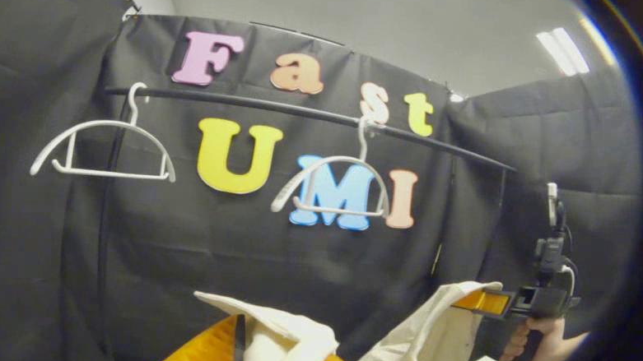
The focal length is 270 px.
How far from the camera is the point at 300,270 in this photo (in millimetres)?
1066

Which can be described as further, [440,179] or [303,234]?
[440,179]

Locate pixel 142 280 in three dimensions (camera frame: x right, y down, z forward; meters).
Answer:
(-0.697, 0.479, 0.811)

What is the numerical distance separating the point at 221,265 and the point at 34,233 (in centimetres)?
76.8

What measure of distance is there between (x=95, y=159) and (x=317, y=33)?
2704 mm

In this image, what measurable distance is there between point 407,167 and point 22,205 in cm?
167.1

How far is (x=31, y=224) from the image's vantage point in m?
0.467

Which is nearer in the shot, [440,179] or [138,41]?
[138,41]

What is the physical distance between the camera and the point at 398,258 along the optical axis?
4.075 feet

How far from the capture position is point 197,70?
1.035m

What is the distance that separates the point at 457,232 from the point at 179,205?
130.2cm

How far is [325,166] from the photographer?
1.146 m

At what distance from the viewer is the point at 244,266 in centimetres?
98.1

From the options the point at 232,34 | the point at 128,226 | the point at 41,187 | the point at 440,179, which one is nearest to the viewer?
the point at 41,187

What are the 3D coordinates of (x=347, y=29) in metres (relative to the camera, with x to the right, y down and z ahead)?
(0.403, -1.835, 2.431)

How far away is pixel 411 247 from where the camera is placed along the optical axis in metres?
1.270

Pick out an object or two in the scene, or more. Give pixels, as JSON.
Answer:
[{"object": "upright post", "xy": [102, 253]}, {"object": "black rail", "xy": [298, 109]}]

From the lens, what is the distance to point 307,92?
3.898 ft
